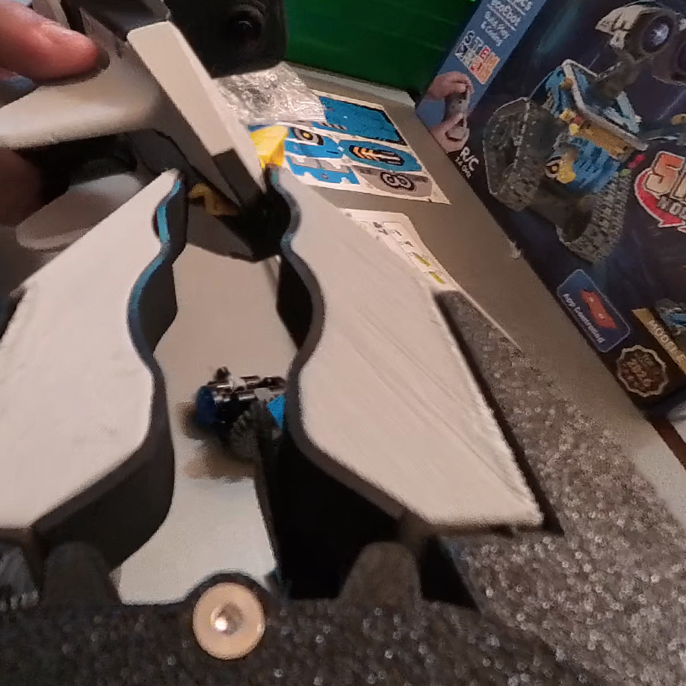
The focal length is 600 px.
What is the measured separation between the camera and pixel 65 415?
0.072 m

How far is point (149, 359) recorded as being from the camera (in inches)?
3.22

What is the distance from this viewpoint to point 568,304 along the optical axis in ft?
1.496

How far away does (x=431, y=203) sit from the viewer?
18.24 inches

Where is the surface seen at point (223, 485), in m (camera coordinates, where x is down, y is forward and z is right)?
(0.052, 0.241, -0.049)

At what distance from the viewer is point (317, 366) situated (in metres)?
0.084

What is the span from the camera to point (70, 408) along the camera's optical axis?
0.240ft

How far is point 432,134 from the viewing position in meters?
0.544

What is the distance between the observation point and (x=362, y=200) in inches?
16.45

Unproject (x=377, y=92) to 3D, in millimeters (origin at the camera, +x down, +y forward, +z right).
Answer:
(-241, 551, 31)

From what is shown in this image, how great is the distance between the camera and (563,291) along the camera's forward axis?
45.8 cm
